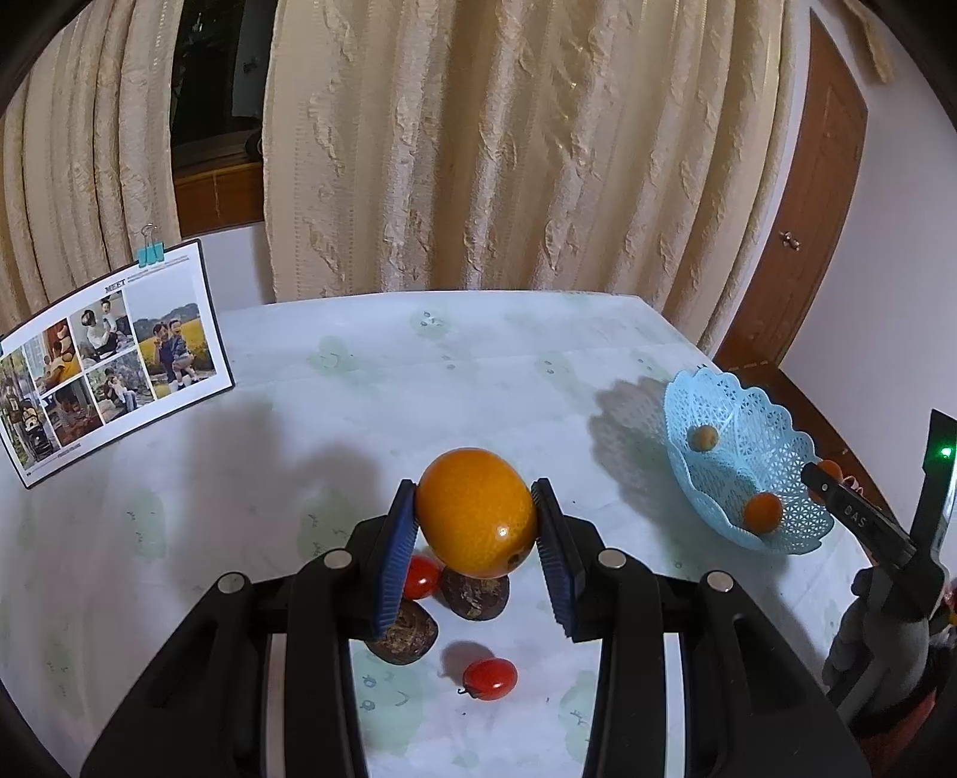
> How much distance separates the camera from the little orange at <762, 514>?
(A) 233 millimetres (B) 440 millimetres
(A) 233 millimetres
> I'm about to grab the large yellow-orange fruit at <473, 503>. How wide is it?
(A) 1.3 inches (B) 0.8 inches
(A) 1.3 inches
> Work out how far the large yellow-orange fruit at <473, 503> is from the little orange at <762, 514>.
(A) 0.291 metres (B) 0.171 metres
(A) 0.291 metres
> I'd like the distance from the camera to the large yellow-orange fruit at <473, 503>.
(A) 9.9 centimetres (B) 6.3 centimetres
(A) 9.9 centimetres
